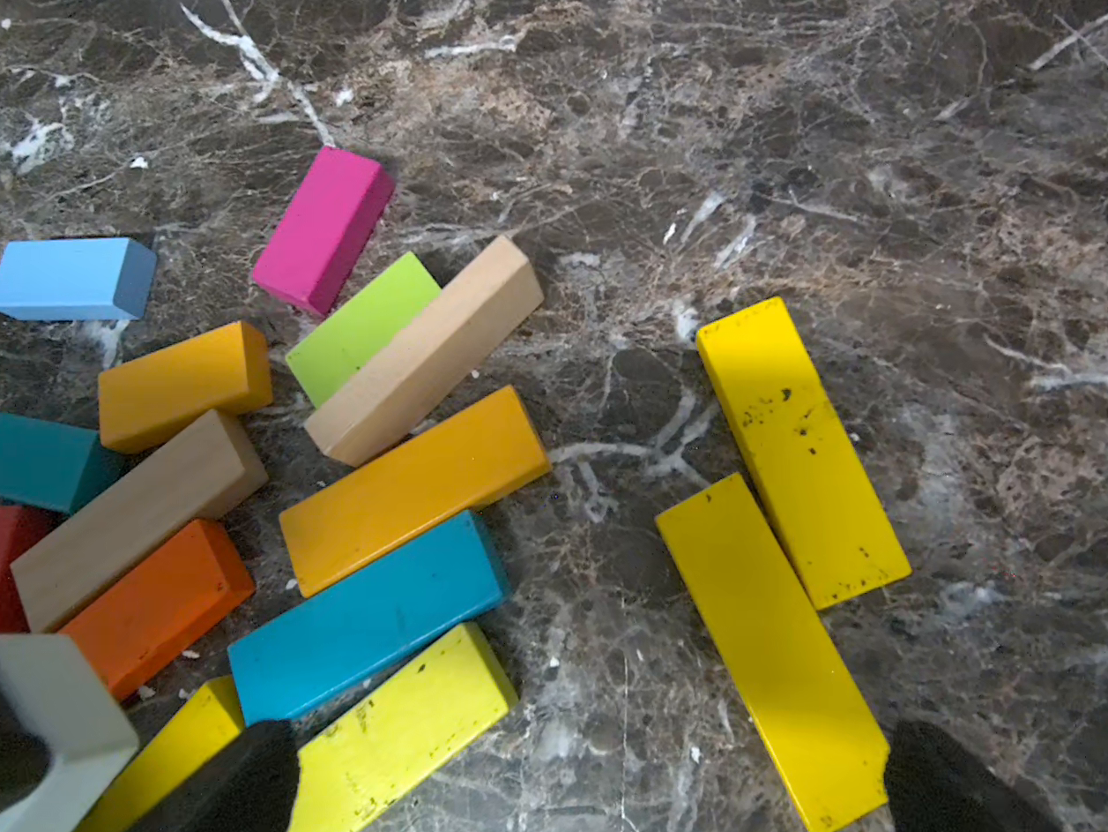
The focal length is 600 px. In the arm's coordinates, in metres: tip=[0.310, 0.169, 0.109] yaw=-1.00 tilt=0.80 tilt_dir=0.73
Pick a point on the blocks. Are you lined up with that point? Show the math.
Blocks: at (412, 487)
Spot straight below the gripper: (640, 687)
Gap right in the image ≈ -0.074 m
Gap up in the image ≈ 0.057 m
Image right, in the arm's axes = (cos(yaw), sin(yaw)) = (cos(-1.00), sin(-1.00)) = (0.540, -0.841)
Image up, in the arm's axes = (-sin(yaw), cos(yaw)) = (0.841, 0.540)
Move = gap right · image right + gap up · image up = -0.074 · (0.540, -0.841) + 0.057 · (0.841, 0.540) = (0.008, 0.093) m
New position = tip + move = (0.310, 0.169) + (0.008, 0.093) = (0.318, 0.262) m
Length of the move = √(0.008² + 0.093²) = 0.093 m
Lined up (within 0.02 m)? 0.093 ≥ 0.02, so no
